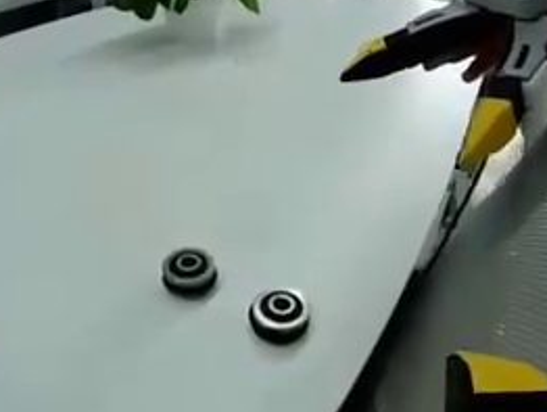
In camera coordinates, the small metal wheel at (282,314) has a depth of 298 mm.
From the image, the width of the small metal wheel at (282,314) is estimated at 43 mm.
